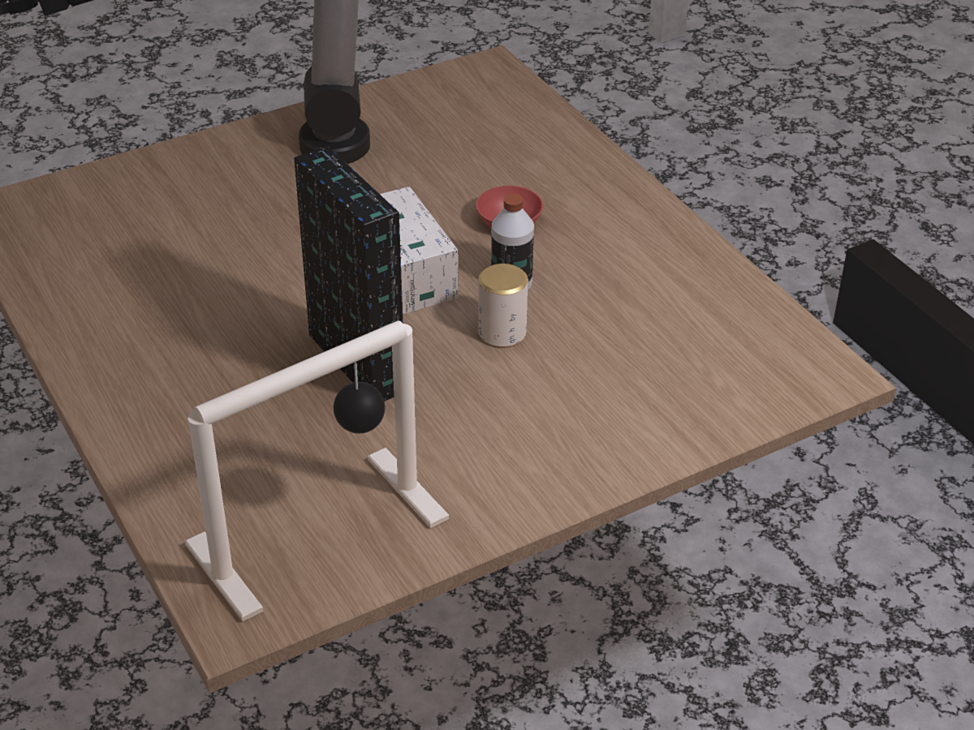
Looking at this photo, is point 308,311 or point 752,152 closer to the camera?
point 308,311

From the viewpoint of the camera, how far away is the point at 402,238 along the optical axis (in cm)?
249.7

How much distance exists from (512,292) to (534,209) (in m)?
0.348

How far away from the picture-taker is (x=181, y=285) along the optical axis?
100.80 inches

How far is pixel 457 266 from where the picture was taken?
8.195 ft

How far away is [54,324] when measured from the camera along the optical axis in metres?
2.486

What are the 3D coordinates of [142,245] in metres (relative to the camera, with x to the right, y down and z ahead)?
(-0.568, -0.197, 2.641)

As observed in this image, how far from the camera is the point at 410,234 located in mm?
2505

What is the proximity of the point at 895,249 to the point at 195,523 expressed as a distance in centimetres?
256.5

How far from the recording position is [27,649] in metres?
3.182

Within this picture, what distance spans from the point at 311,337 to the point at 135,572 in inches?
43.18

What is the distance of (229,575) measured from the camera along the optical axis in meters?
2.076

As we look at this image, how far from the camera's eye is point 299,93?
15.660ft

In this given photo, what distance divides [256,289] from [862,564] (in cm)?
151.3

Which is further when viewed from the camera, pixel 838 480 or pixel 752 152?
pixel 752 152

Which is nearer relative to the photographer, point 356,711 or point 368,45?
point 356,711

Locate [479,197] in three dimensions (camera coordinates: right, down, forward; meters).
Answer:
(-0.013, -0.281, 2.682)
